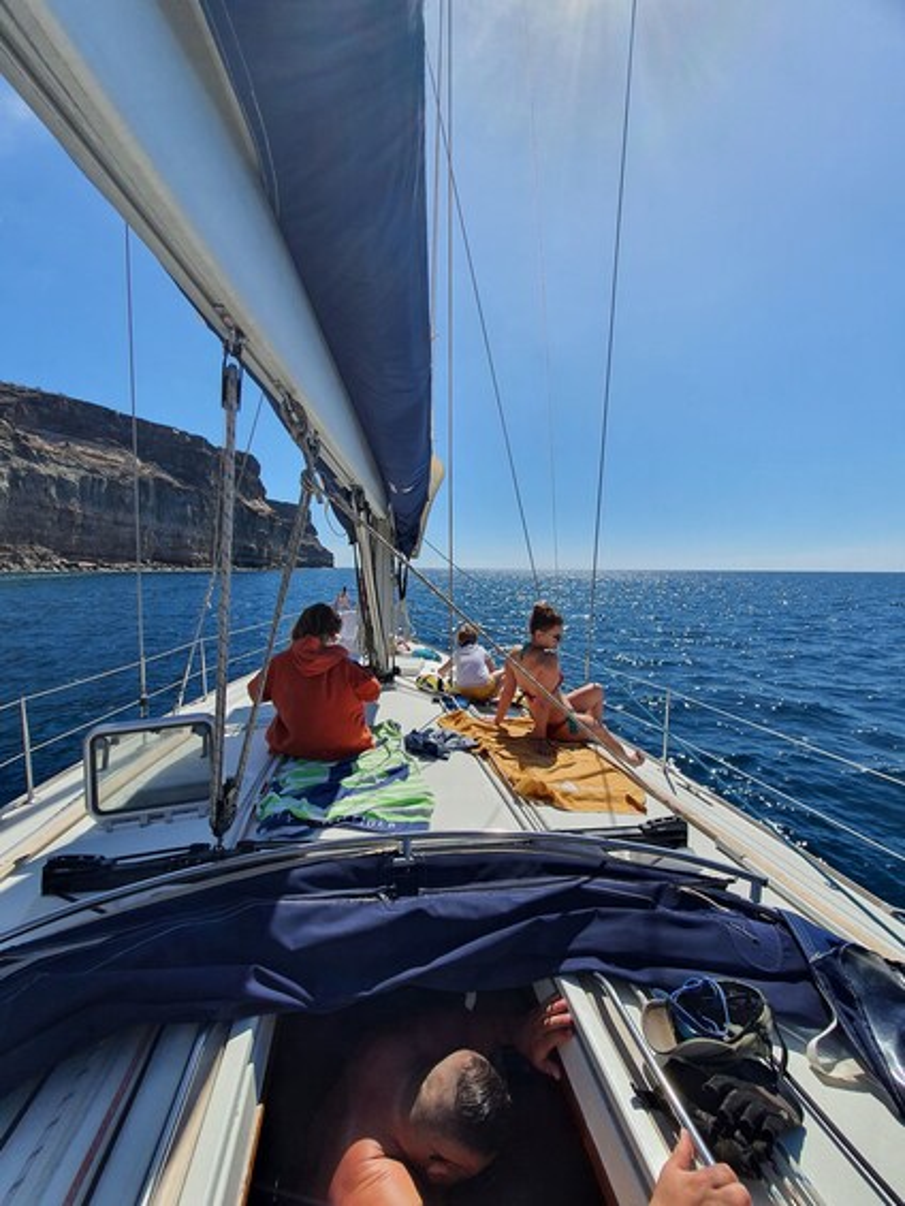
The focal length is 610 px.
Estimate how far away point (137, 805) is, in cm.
220.7
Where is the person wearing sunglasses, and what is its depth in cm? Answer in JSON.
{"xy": [549, 690], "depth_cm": 327.8}
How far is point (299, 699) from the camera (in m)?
2.83
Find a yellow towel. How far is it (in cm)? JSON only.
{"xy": [551, 769], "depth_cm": 294.5}
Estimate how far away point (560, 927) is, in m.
1.74
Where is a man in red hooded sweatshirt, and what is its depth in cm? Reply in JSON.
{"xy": [316, 692], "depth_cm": 282.7}
